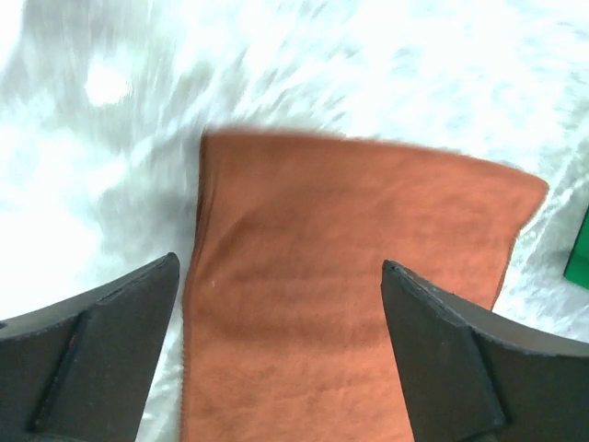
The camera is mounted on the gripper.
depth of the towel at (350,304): 11 in
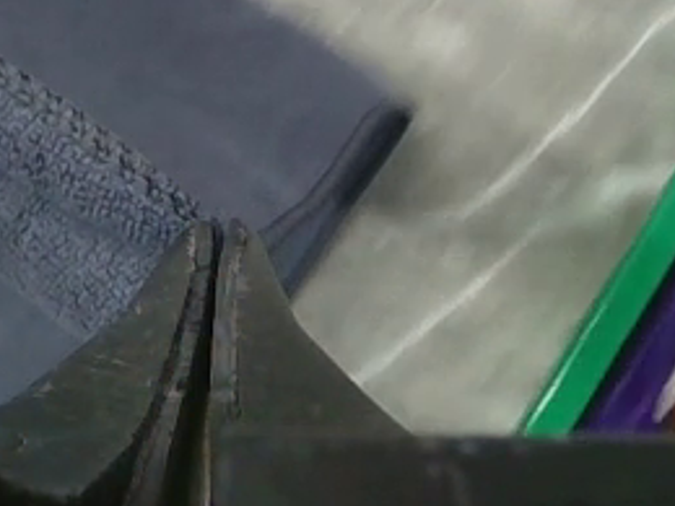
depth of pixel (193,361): 4 in
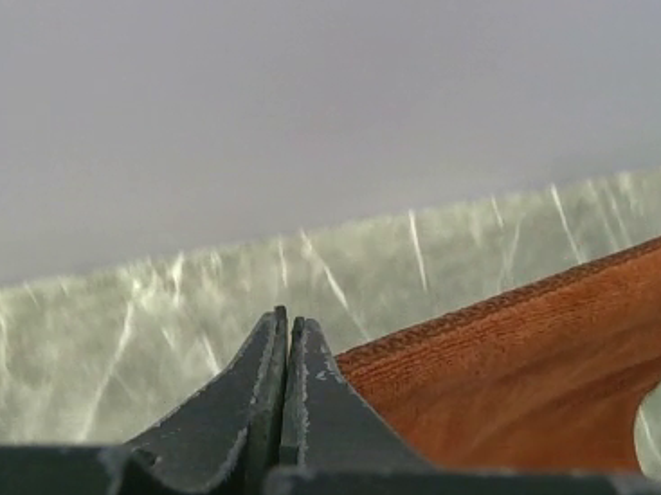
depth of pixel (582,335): 9 in
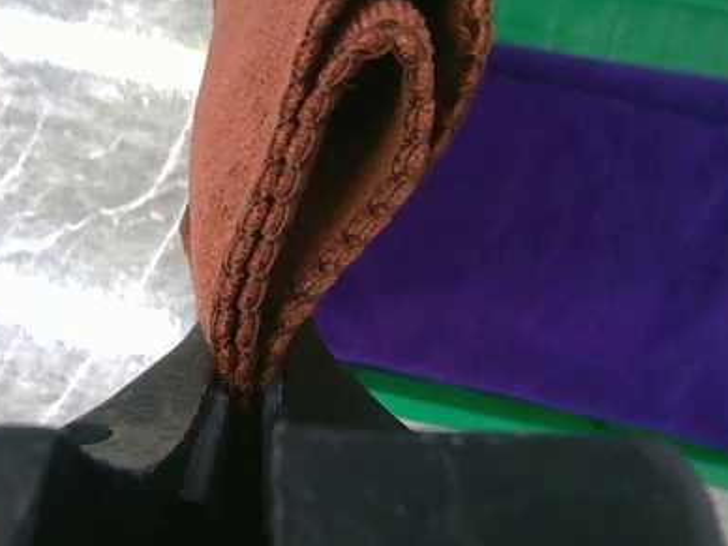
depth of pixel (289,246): 4 in
